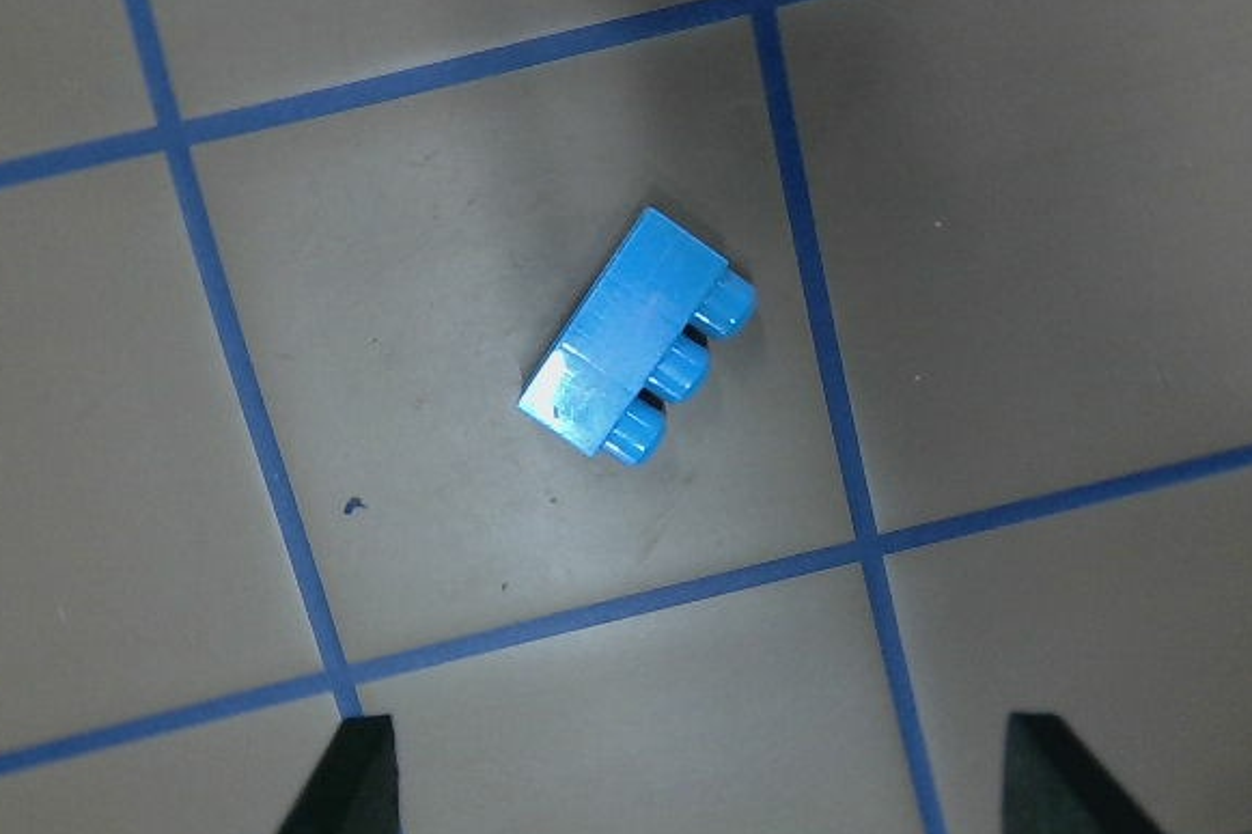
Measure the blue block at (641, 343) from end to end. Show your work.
Real span ≈ 9.2 cm
Edges: (573, 443), (708, 247)
Span in pixels = √((708 − 573)² + (443 − 247)²) = 238 px
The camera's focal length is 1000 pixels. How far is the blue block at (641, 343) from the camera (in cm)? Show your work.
Depth = focal length × real span / span in pixels = 1000 × 9.2 / 238 = 38.7 cm
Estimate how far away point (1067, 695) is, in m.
0.45
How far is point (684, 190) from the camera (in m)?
0.41
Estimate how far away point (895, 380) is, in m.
0.42
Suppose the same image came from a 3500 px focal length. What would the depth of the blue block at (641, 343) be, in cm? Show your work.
Depth = focal length × real span / span in pixels = 3500 × 9.2 / 238 = 135.3 cm
